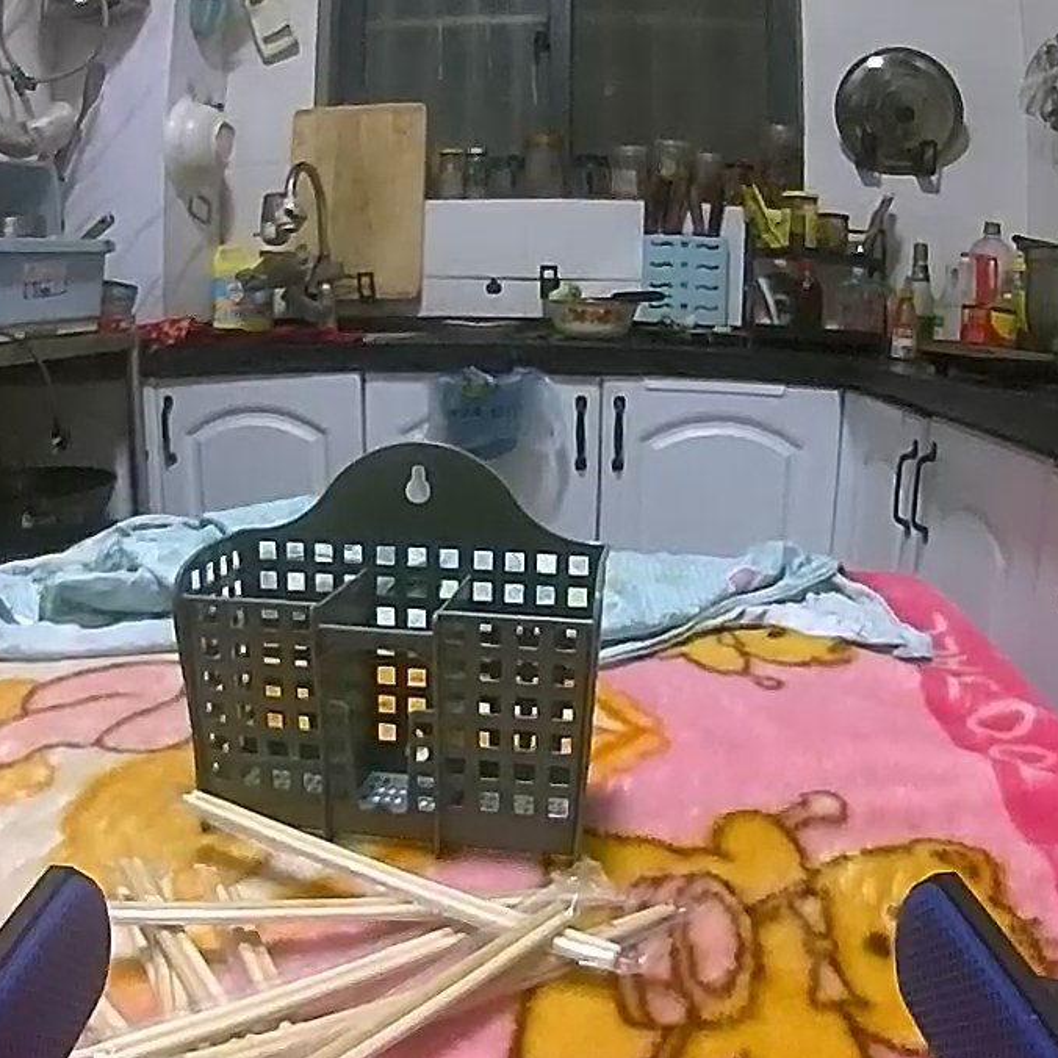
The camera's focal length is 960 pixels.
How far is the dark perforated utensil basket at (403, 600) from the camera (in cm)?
42.9
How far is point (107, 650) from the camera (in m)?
0.63
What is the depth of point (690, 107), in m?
2.00
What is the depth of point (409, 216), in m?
2.04
